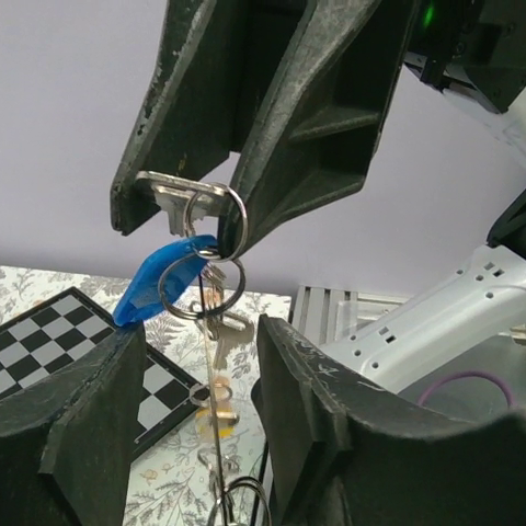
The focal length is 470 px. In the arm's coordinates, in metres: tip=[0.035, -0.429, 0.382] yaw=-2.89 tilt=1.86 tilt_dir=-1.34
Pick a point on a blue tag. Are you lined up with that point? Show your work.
Blue tag: pixel (140, 306)
Where the gripper would land if lowered straight down: below the picture
Gap right in the picture ≈ -0.014 m
Gap up in the picture ≈ -0.017 m, ignoring height (the point only appears above the landing spot because of the viewpoint)
Picture right, in the arm's axes = (cos(yaw), sin(yaw)) = (cos(-2.89), sin(-2.89)) = (-0.969, -0.249)
Picture up, in the arm's axes = (-sin(yaw), cos(yaw)) = (0.249, -0.969)
Move = gap right × picture right + gap up × picture up = -0.014 × (-0.969, -0.249) + (-0.017) × (0.249, -0.969) = (0.009, 0.020) m
Goal = tip + move = (0.035, -0.429) + (0.009, 0.020) = (0.044, -0.409) m
Length of the move = √(0.009² + 0.020²) = 0.022 m
Lined up (within 0.02 m)? 0.022 ≥ 0.02, so no
